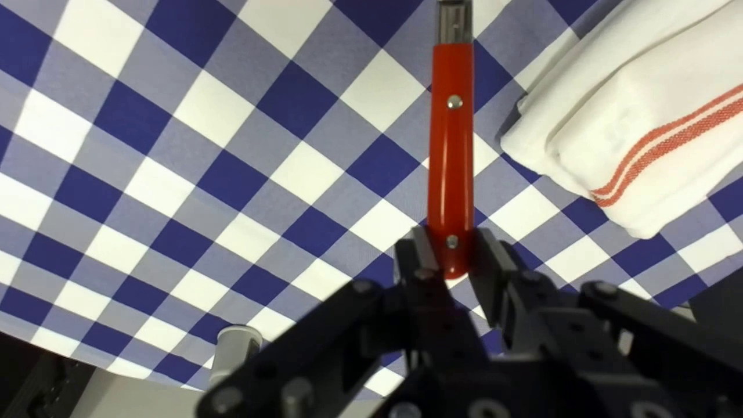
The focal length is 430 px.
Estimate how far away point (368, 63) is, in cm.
28.0
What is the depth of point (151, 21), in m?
0.264
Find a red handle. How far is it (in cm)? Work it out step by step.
Position in the image: (450, 164)
Edge pixels: (429, 160), (472, 160)
Size in the image = 472 - 429 = 43 px
True size: about 1.6 cm
Depth = focal length * true size / size in the image = 430 * 1.6 / 43 = 16.0 cm
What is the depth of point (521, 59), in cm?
27.9
